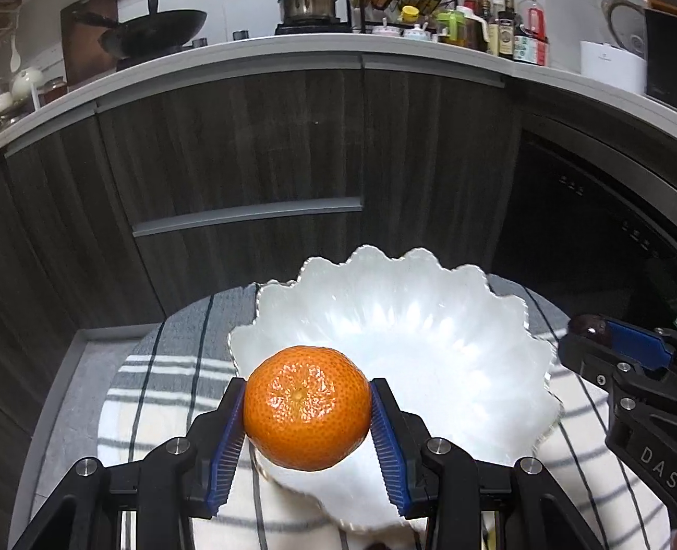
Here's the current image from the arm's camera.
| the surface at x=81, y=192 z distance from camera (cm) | 59.0 |
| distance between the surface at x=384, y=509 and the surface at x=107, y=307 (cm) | 99.0 |
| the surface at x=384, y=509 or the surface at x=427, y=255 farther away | surface at x=427, y=255 |
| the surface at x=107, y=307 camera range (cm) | 81.2 |
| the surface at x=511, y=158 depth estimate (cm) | 70.2 |
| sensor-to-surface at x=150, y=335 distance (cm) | 33.9 |
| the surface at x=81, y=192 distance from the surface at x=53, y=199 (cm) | 9.9 |
